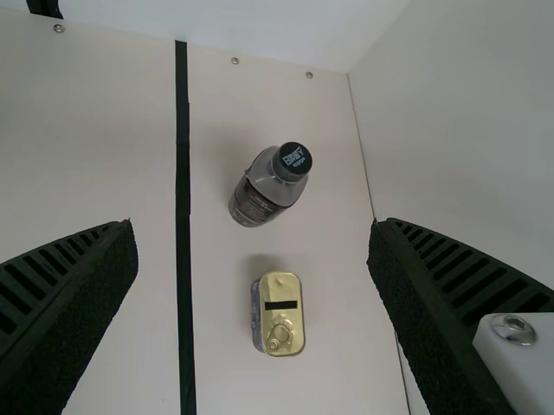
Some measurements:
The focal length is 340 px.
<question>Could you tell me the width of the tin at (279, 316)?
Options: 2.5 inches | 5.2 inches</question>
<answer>2.5 inches</answer>
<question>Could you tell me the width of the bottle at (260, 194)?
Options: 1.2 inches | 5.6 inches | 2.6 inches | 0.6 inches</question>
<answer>2.6 inches</answer>
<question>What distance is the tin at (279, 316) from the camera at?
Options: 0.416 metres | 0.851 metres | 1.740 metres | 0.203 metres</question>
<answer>0.416 metres</answer>
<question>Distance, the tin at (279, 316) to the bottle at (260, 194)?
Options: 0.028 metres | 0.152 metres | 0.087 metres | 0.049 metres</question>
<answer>0.152 metres</answer>
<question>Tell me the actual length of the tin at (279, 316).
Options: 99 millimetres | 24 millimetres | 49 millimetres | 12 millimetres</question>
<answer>99 millimetres</answer>
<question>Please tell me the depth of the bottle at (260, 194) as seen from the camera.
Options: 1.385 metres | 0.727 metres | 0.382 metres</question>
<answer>0.382 metres</answer>
